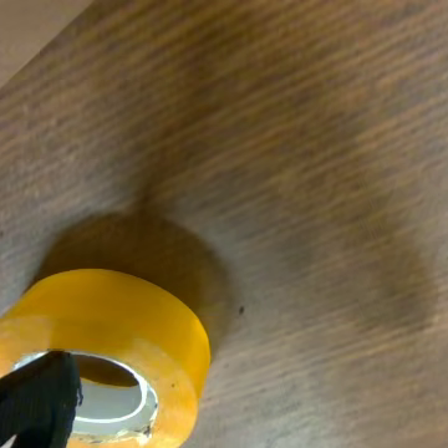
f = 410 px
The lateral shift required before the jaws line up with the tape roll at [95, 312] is 0.042 meters to the left.
